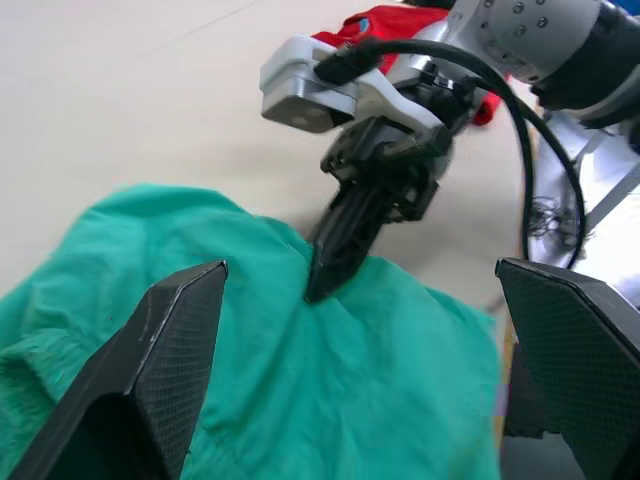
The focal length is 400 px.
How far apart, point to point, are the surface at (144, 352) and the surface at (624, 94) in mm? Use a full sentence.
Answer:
The direct distance between the surface at (144, 352) and the surface at (624, 94) works out to 279 mm.
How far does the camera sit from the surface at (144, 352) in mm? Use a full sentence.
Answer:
From where the picture was taken, the surface at (144, 352) is about 61 mm away.
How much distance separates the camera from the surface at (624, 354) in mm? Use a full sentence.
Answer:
Measured from the camera, the surface at (624, 354) is 60 mm away.
